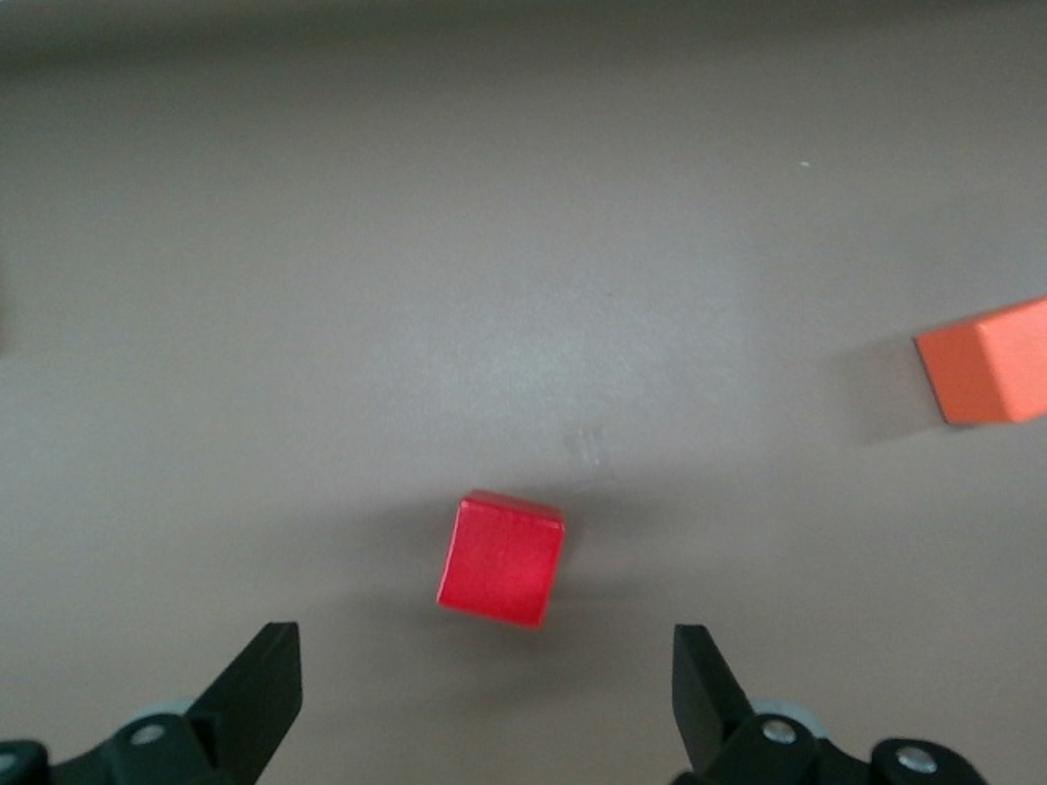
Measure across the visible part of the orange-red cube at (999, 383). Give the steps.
Actual size ≈ 5.0 cm
Endpoints: (980, 316), (1010, 421)
Size in the image = √((1010 − 980)² + (421 − 316)²) = 109 px
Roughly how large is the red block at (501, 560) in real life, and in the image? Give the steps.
Actual size ≈ 5.3 cm
Endpoints: (488, 617), (516, 500)
Size in the image = √((516 − 488)² + (617 − 500)²) = 120 px
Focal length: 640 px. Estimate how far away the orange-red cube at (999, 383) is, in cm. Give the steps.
Distance = focal length × actual size ÷ size in the image = 640 × 5.0 ÷ 109 = 29.4 cm
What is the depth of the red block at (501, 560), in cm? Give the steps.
Distance = focal length × actual size ÷ size in the image = 640 × 5.3 ÷ 120 = 28.3 cm
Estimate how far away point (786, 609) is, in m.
0.329
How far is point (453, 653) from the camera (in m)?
0.327
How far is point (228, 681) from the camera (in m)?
0.120
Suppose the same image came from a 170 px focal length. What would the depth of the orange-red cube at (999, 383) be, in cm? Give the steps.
Distance = focal length × actual size ÷ size in the image = 170 × 5.0 ÷ 109 = 7.8 cm
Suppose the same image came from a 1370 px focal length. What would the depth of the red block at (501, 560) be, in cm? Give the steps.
Distance = focal length × actual size ÷ size in the image = 1370 × 5.3 ÷ 120 = 60.5 cm
